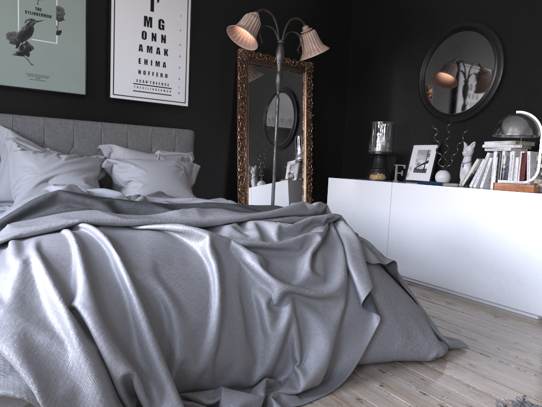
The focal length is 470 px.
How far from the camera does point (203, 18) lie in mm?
4718

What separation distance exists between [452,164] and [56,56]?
374 centimetres

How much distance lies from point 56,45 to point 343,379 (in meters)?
3.59

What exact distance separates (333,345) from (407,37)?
3966 mm

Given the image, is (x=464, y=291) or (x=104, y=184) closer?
(x=464, y=291)

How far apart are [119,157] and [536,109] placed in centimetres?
356

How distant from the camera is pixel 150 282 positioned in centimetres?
185

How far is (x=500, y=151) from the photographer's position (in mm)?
3843

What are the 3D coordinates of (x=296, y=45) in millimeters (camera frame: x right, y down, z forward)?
(286, -1900, 5345)

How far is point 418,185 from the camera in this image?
410cm

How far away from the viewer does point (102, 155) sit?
164 inches

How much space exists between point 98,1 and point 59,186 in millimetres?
2094

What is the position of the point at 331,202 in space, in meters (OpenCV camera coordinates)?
(0.66, -0.12, 5.09)

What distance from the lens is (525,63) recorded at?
395cm

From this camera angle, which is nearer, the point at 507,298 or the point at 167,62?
the point at 507,298

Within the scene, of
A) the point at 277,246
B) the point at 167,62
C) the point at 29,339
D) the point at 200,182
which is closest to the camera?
the point at 29,339

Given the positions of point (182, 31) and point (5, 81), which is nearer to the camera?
point (5, 81)

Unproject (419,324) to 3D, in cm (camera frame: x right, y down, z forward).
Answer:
(78, 59, 246)

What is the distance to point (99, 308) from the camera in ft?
5.55

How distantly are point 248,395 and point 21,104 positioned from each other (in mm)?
3345

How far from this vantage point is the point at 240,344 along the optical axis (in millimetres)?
1967

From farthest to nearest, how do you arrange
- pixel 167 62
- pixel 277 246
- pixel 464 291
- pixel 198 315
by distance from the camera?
1. pixel 167 62
2. pixel 464 291
3. pixel 277 246
4. pixel 198 315

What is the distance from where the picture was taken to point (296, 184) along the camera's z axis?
5.38m
